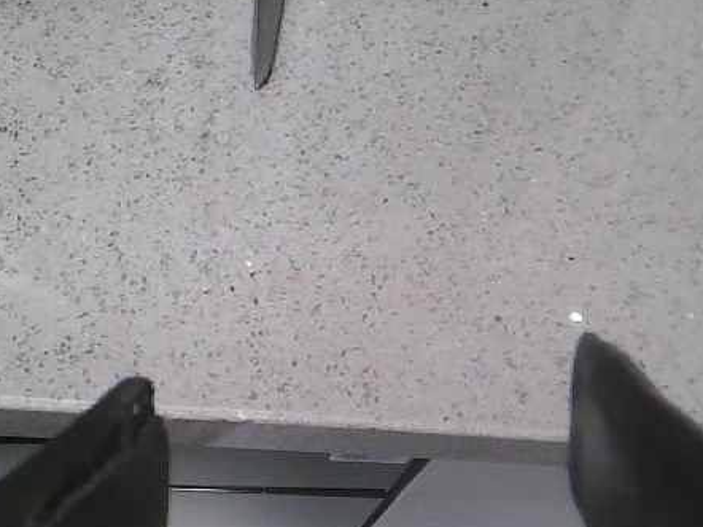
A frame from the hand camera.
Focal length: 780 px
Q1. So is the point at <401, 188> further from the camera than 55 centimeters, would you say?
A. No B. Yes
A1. A. No

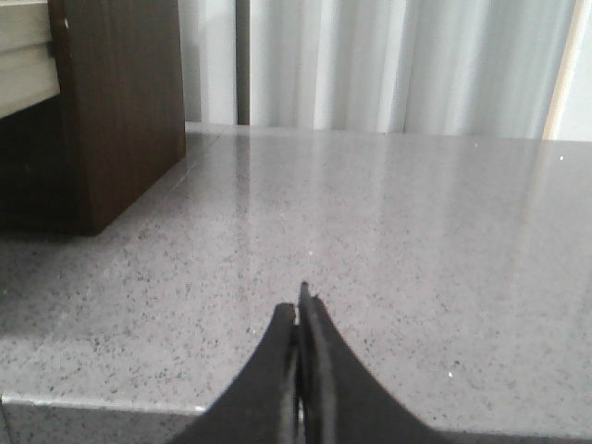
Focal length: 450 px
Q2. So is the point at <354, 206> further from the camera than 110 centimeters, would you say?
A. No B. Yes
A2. A. No

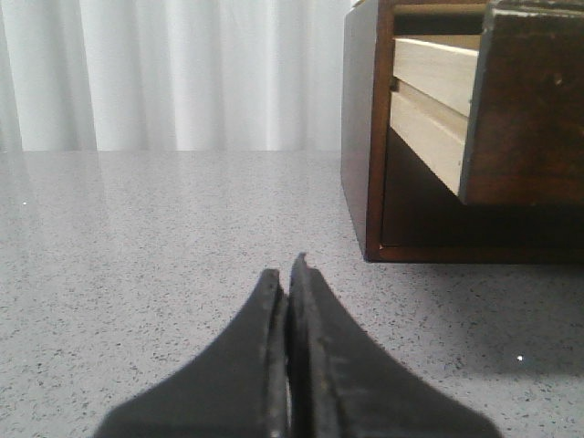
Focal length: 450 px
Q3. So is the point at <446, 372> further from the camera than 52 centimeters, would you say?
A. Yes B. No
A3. B. No

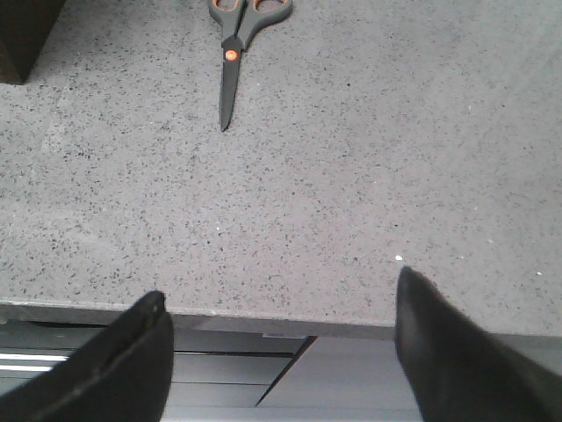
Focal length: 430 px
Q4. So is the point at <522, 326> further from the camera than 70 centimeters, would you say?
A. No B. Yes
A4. A. No

